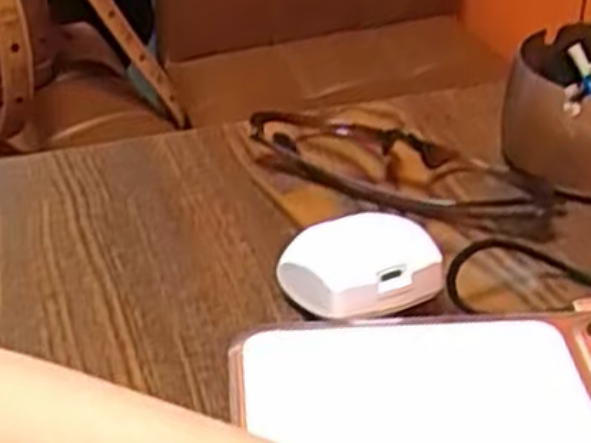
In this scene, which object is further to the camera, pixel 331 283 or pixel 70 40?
pixel 70 40

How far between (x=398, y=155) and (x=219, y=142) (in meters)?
0.087

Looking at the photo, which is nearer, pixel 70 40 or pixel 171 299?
pixel 171 299

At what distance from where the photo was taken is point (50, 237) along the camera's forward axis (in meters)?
0.442

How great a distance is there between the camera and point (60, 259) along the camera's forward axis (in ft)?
1.405

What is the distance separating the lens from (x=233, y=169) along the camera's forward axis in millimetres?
491

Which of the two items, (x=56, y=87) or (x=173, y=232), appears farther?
(x=56, y=87)

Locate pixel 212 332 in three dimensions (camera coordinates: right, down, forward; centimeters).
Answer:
(-3.1, 4.1, 39.2)

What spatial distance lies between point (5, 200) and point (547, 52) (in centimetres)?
26.3

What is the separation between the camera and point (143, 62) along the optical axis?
118.8 cm

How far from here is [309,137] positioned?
1.685 ft

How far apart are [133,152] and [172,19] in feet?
3.056

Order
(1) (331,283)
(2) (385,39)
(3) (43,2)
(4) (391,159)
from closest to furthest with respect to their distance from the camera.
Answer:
(1) (331,283) → (4) (391,159) → (3) (43,2) → (2) (385,39)

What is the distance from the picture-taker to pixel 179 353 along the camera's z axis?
0.382 metres

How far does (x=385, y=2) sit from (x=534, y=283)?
1070mm

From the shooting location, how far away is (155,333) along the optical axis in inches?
15.37

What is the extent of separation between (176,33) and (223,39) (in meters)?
0.065

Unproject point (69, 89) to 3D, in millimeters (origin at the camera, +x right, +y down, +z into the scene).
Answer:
(-281, -165, 1305)

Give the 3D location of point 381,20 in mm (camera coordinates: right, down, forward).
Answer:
(118, -276, 1450)

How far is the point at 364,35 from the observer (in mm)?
1374

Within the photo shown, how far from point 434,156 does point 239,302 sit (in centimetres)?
12.2

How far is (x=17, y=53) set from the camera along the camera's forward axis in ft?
3.411

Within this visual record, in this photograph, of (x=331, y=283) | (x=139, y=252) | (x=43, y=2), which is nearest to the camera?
(x=331, y=283)
